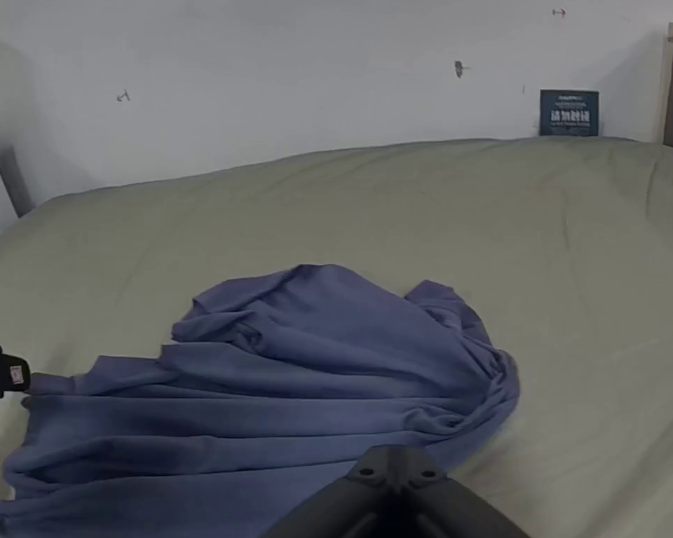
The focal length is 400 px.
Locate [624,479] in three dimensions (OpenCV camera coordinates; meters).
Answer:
(0.214, 0.164, 0.221)

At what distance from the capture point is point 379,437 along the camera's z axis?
0.926 ft

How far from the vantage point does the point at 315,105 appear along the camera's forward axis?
3.353ft

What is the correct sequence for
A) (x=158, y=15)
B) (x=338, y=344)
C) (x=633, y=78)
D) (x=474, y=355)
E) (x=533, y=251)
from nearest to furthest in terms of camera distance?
(x=474, y=355) → (x=338, y=344) → (x=533, y=251) → (x=633, y=78) → (x=158, y=15)

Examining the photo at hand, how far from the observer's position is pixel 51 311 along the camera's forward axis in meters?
0.583

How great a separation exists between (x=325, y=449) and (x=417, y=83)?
93.7 cm

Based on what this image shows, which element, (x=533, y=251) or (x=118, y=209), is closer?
(x=533, y=251)

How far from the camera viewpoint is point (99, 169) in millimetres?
1214

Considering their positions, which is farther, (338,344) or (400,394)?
(338,344)

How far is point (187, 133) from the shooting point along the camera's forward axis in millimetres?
1108

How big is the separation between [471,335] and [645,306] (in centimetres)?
21.6

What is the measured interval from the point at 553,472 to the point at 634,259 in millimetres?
330

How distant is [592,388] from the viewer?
295 mm

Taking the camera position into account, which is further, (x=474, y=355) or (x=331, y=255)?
(x=331, y=255)

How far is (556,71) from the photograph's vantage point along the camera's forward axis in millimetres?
861

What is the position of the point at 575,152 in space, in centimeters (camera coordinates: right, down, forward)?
(53.4, -27.3, 77.0)

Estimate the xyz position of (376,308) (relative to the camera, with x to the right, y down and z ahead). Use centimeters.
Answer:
(3.9, 3.9, 39.4)

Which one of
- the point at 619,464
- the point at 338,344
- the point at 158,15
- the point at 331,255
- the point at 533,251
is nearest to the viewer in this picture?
the point at 619,464

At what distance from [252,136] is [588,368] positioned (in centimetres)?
102.7

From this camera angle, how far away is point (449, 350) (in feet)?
1.094

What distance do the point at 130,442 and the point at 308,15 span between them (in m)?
0.993

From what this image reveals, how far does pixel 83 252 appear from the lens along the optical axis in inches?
29.74

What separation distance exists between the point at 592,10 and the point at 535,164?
52.8cm
